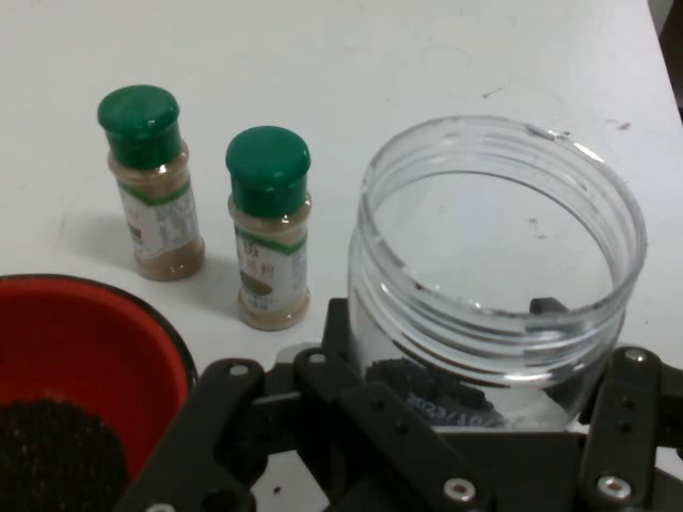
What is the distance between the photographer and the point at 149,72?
0.52 meters

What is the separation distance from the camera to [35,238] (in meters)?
0.38

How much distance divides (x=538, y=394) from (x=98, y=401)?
8.30 inches

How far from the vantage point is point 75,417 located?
28.4cm

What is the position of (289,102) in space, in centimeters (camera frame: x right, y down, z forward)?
(-4.0, -11.6, 49.2)

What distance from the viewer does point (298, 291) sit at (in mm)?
325

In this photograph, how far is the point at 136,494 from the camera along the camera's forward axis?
99 millimetres

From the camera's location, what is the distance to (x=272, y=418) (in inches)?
5.35

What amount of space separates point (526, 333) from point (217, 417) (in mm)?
65

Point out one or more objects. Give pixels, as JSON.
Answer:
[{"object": "jar", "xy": [496, 245]}]

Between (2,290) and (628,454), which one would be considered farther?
(2,290)

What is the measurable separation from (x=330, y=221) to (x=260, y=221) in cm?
11.9

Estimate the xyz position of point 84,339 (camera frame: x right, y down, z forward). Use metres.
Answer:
(-0.111, 0.037, 0.281)

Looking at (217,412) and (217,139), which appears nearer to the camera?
(217,412)

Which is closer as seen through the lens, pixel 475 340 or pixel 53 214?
pixel 475 340

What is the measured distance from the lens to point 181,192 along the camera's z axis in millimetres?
326

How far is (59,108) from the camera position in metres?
0.47

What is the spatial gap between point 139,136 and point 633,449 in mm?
247
